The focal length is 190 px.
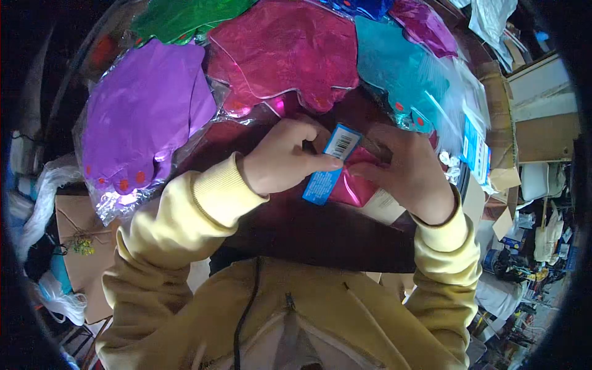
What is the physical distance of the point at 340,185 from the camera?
228mm

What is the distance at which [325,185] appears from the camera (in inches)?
9.02

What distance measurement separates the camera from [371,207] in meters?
0.246

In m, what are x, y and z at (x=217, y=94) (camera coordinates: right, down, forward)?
(-0.107, -0.117, 0.215)

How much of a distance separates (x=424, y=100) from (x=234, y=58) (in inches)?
12.67

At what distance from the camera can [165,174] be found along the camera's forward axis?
21.0 centimetres

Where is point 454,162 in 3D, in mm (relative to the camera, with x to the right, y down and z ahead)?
(342, -45, 305)

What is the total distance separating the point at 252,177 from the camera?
0.160 metres

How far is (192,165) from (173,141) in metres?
0.043

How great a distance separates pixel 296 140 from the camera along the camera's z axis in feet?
0.595

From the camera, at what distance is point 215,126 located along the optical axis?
0.744 feet

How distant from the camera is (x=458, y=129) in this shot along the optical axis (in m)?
0.287

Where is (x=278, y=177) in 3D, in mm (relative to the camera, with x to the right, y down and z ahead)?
(-17, -5, 162)

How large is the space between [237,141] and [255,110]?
0.049 m

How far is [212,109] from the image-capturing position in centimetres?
21.7
